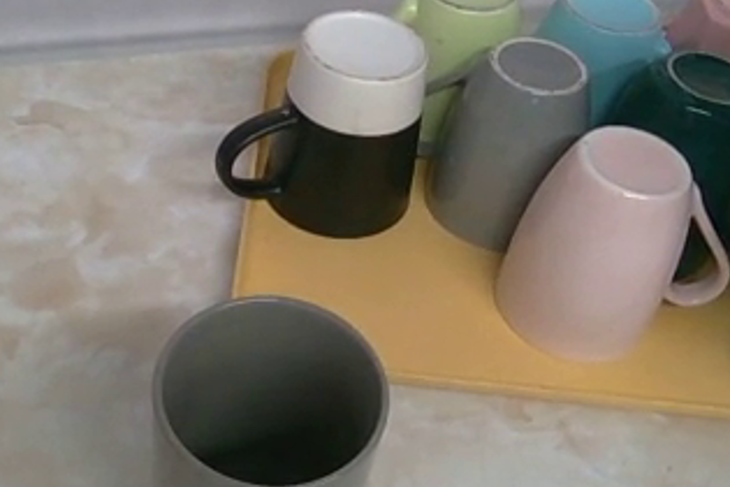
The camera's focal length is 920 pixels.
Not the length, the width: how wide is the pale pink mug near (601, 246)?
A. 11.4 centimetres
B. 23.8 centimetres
A
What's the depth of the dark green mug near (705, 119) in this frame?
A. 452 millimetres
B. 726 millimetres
A
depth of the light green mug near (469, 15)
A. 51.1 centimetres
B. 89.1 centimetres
A
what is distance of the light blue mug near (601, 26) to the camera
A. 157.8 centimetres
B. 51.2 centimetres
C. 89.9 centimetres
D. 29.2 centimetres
B
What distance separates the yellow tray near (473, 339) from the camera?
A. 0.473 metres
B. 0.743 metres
A
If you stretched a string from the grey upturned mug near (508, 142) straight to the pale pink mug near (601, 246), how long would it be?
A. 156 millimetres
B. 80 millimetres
B
